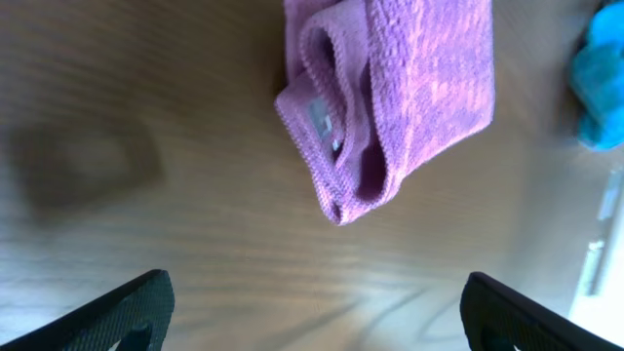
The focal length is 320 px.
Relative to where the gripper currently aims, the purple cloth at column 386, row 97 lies 3.2 centimeters to the right and 4.2 centimeters up.
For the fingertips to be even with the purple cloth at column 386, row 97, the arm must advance 6.9 centimeters.
